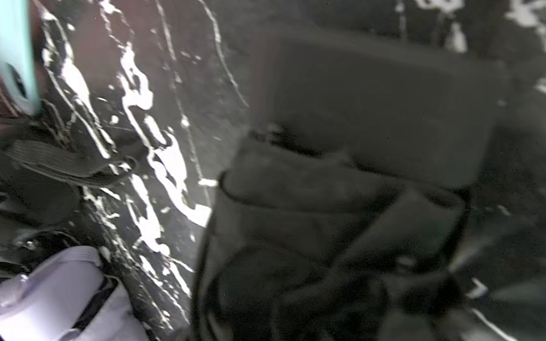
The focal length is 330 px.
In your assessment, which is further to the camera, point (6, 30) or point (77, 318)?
point (77, 318)

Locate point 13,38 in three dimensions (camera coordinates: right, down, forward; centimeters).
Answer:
(-11.7, -5.7, 16.4)

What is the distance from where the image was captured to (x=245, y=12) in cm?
9.8

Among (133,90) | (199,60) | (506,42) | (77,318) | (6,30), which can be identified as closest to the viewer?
(506,42)

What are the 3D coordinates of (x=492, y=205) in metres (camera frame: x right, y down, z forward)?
(0.057, 0.008, 0.078)

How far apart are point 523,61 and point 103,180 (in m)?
0.174

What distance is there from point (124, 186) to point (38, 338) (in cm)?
9.0

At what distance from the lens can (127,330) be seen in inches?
8.56

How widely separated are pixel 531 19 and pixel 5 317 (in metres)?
0.247

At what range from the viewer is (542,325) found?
0.082m

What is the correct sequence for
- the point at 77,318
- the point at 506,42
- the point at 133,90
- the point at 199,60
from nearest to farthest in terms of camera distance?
the point at 506,42 → the point at 199,60 → the point at 133,90 → the point at 77,318

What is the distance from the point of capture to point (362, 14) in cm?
7.9

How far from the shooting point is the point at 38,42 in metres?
0.167

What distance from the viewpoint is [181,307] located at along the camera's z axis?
0.187 m

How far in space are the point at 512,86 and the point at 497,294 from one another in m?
0.055

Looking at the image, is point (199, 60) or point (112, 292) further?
point (112, 292)

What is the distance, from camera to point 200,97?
0.122m

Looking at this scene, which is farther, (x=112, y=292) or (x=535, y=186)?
(x=112, y=292)

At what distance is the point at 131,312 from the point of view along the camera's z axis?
225 millimetres

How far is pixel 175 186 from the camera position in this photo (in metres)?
0.150

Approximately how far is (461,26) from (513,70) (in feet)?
0.048

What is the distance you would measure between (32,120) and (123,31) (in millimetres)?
102

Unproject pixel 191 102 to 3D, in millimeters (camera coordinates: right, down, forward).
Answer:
(-29, -24, 125)
